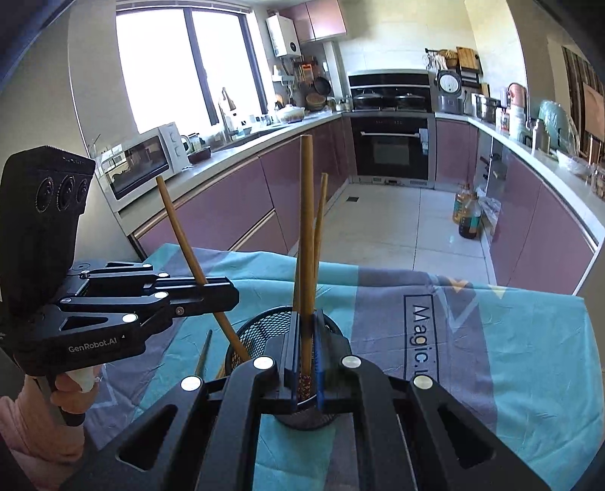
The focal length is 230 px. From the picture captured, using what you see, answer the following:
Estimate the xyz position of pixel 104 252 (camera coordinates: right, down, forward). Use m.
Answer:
(-0.496, -0.022, 0.420)

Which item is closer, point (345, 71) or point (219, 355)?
point (219, 355)

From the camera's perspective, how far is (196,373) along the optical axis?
0.796 ft

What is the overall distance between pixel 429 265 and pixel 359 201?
3.201 feet

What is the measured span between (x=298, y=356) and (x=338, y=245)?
1495mm

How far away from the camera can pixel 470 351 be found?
193 mm

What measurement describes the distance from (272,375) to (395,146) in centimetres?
227.6

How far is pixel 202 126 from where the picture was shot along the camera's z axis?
137.6 cm

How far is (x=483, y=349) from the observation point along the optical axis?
0.188 m

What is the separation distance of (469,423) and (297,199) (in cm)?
146.9

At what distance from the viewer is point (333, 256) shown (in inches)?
58.20

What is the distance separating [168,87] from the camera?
1.005 m

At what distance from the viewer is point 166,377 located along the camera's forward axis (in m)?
0.240

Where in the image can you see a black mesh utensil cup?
[265, 332]

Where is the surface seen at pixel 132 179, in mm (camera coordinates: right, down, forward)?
(-659, -319, 674)

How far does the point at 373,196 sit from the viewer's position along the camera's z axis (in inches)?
79.73

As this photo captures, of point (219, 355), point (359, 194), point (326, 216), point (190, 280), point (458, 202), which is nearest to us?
point (190, 280)

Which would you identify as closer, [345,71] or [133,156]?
[133,156]
